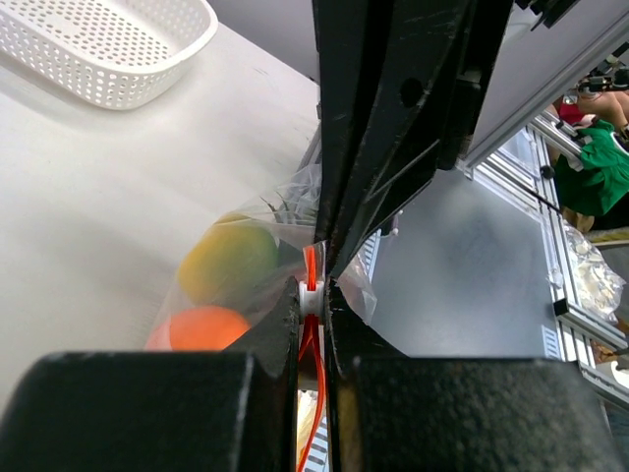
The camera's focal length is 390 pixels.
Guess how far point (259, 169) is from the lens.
53.4 centimeters.

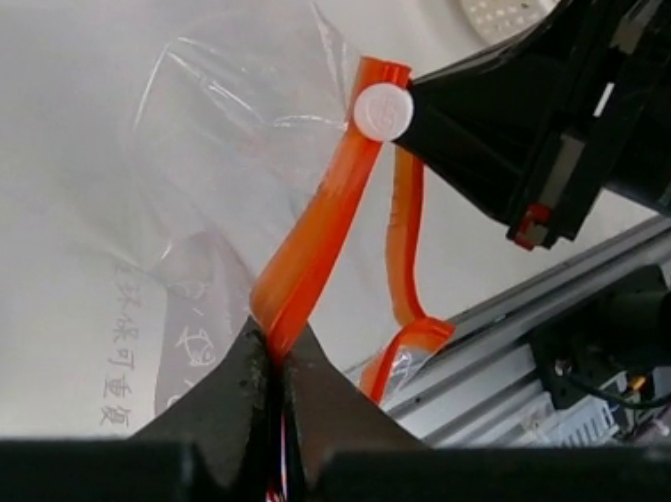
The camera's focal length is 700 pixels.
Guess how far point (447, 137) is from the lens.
27.7 centimeters.

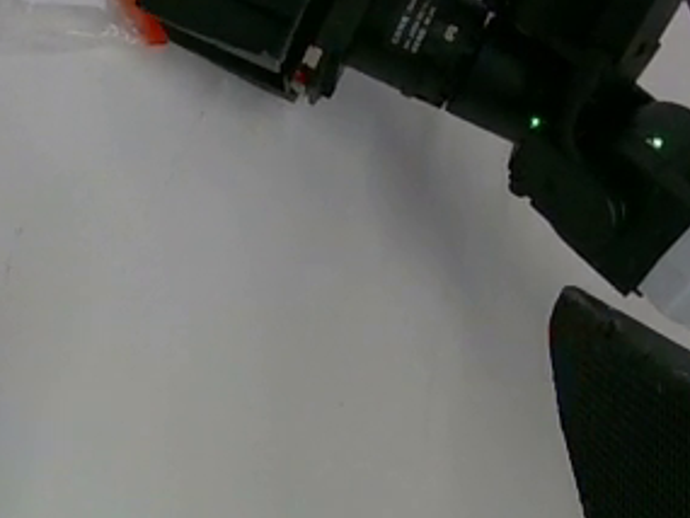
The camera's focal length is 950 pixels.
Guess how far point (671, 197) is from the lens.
39.1 centimeters.

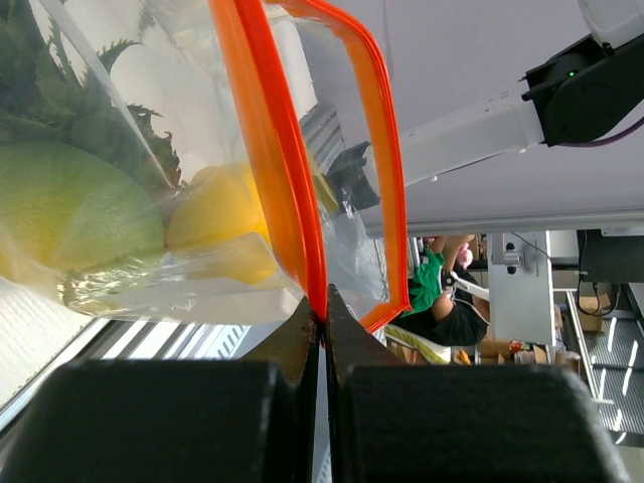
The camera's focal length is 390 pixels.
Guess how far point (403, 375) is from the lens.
3.5 centimeters.

